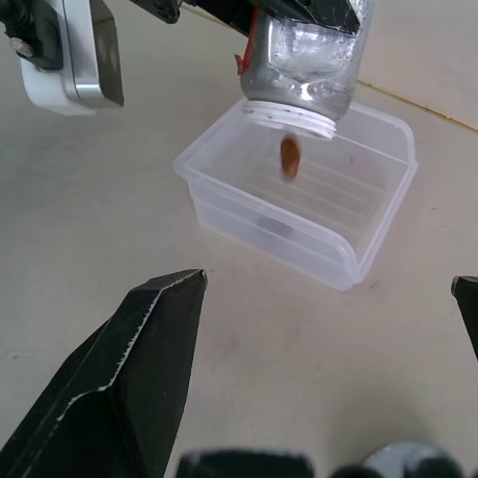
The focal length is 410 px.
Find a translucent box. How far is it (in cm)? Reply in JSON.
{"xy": [342, 208], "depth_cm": 25.4}
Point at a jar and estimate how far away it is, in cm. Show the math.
Location: (297, 80)
Endpoints: (249, 48), (357, 71)
Span in pixels = sqrt((357 - 249)**2 + (71 - 48)**2) = 110 px
True span ~ 4.8 cm
Distance from the camera = focal length * true span / span in pixels = 410 * 4.8 / 110 = 17.9 cm
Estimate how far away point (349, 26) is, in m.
0.164
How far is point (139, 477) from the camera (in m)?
0.065
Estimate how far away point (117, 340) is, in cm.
6.4
